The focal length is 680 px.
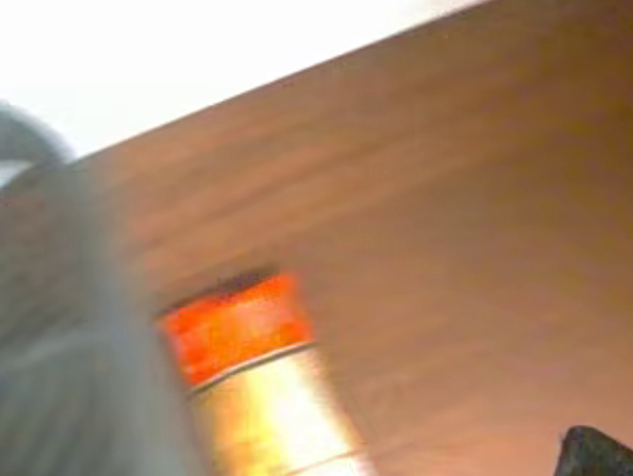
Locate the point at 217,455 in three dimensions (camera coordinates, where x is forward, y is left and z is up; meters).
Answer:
(0.503, 0.074, -0.160)

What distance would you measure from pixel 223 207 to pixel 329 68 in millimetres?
167

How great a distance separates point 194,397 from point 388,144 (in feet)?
0.878

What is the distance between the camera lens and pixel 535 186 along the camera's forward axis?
0.592 m

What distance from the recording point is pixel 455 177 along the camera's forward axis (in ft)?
1.947

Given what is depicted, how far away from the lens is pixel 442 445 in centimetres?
51.3

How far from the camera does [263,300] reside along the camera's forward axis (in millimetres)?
524

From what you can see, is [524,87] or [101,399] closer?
[101,399]

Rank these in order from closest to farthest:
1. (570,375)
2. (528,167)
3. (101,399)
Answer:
(101,399), (570,375), (528,167)

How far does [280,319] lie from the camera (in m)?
0.526

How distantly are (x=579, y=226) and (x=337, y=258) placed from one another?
192mm

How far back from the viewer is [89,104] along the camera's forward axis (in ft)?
1.763

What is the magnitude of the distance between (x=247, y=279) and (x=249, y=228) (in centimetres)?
4.4

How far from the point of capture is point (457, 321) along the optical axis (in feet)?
1.795

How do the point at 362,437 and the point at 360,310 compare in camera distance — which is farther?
the point at 360,310

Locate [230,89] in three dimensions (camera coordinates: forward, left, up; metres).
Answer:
(0.604, 0.078, 0.133)

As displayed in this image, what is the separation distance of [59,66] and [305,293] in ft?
0.850

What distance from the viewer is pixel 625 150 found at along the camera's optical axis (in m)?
0.607

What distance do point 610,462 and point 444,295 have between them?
1.540 feet

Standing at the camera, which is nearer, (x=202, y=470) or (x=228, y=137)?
(x=202, y=470)

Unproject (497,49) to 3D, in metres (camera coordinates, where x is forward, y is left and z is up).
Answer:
(0.643, -0.160, 0.170)

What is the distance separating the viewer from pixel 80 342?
510 mm

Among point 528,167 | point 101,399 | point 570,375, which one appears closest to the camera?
point 101,399
